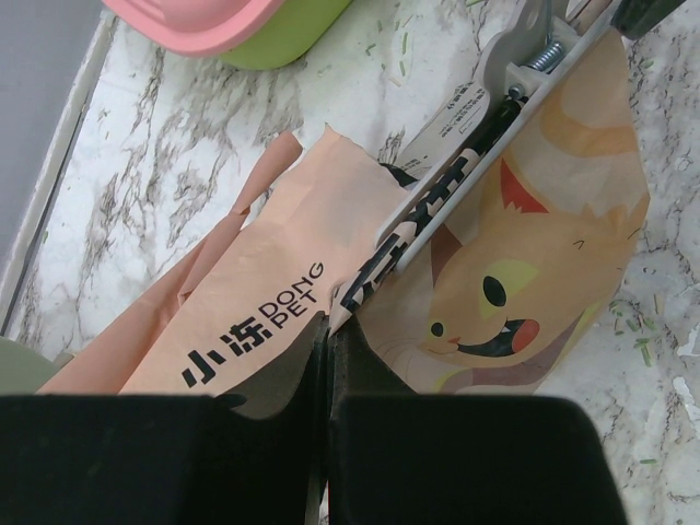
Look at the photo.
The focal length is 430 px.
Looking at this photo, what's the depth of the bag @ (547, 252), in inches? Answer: Roughly 6.1 inches
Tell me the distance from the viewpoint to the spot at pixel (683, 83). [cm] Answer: Roughly 23.5 centimeters
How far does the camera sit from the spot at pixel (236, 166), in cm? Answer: Roughly 34.7 centimeters
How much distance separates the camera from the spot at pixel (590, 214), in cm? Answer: Roughly 15.6 centimeters
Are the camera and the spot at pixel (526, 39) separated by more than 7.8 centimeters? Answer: Yes
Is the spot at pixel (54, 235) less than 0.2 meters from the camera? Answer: No
